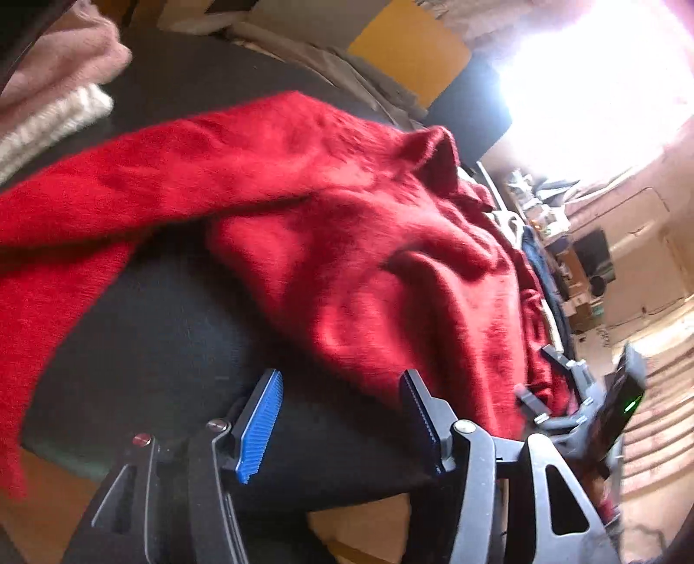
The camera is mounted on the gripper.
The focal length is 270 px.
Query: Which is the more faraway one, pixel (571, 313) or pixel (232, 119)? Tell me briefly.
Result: Pixel (571, 313), by depth.
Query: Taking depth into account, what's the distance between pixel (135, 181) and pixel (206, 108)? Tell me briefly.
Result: It's about 5.9 inches.
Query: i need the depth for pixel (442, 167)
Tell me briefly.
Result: Roughly 12.5 inches from the viewpoint.
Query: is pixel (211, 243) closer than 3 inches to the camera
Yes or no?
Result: No.
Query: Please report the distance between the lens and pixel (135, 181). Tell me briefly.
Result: Close to 3.7 inches.
